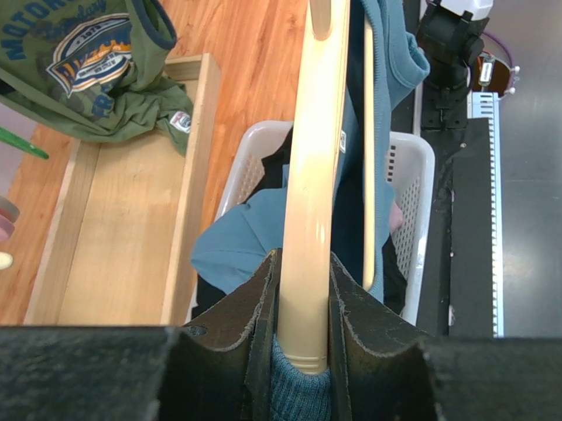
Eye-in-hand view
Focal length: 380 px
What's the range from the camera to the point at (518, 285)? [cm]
It's about 48.7 cm away.
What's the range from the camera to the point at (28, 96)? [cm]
It's about 56.2 cm away.
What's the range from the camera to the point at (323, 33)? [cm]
It's about 13.5 cm away.
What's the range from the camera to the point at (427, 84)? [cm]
It's about 60.6 cm away.
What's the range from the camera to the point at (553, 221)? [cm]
It's about 50.4 cm away.
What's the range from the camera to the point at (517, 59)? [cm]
It's about 60.6 cm away.
